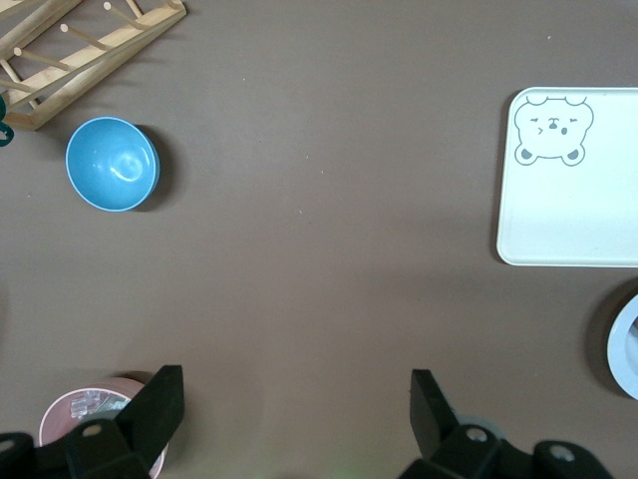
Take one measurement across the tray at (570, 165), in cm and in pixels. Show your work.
Actual size ≈ 27.0 cm
Edge pixels: (567, 88), (567, 265)
Size in the image = 265 − 88 = 177 px
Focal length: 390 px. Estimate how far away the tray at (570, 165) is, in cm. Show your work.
Distance = focal length × actual size / size in the image = 390 × 27.0 / 177 = 59.5 cm
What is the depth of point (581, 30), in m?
0.552
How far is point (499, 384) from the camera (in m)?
0.653
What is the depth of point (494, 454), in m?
0.097
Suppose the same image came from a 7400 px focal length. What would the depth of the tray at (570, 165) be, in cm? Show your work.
Distance = focal length × actual size / size in the image = 7400 × 27.0 / 177 = 1128.8 cm
